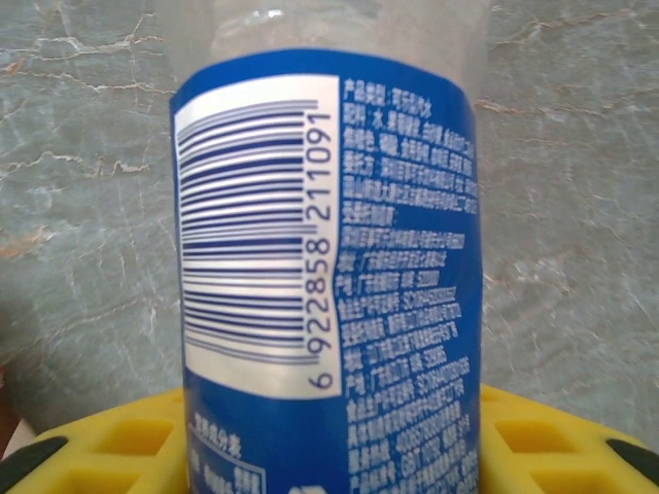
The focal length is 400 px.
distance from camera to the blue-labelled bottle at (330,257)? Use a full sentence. The blue-labelled bottle at (330,257) lies at roughly 5.3 centimetres from the camera.
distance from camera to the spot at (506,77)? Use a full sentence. The spot at (506,77) lies at roughly 20.7 centimetres from the camera.
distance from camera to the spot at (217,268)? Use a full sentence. The spot at (217,268) lies at roughly 5.7 centimetres from the camera.
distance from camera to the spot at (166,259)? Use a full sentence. The spot at (166,259) lies at roughly 18.9 centimetres from the camera.
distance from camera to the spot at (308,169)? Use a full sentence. The spot at (308,169) lies at roughly 5.3 centimetres from the camera.
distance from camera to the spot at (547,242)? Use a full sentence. The spot at (547,242) lies at roughly 20.0 centimetres from the camera.
